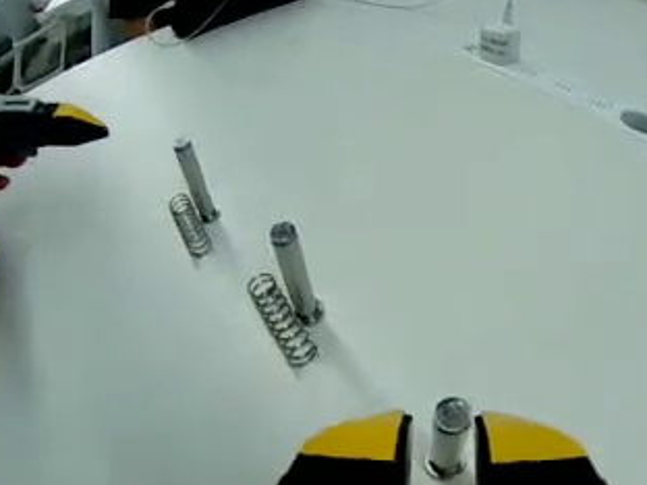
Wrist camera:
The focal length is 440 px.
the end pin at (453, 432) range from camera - 5 inches.
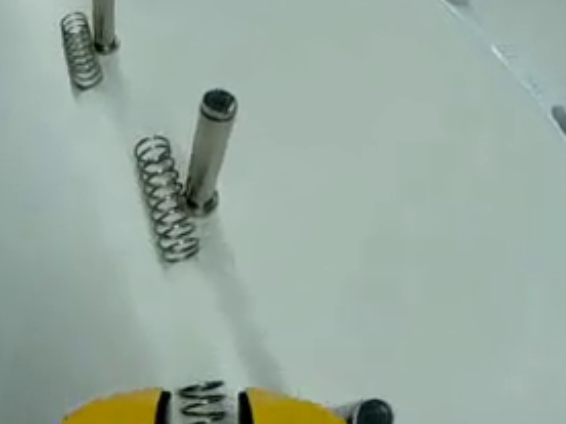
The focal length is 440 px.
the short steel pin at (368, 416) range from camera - 4 inches.
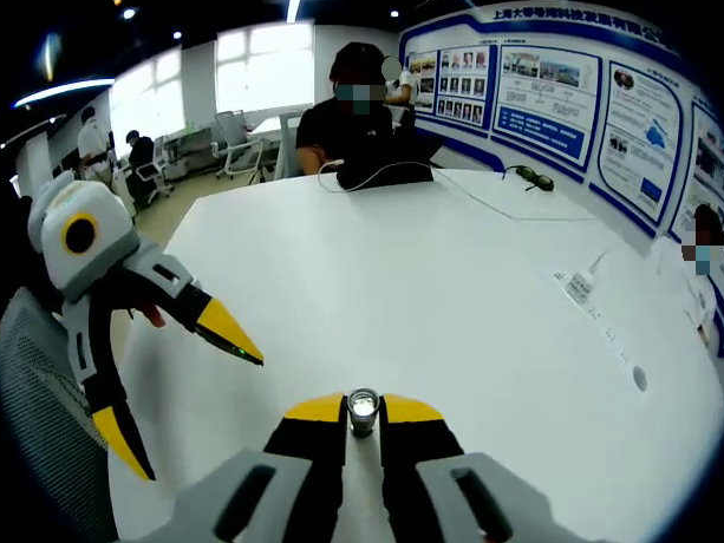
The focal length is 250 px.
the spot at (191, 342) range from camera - 8 inches.
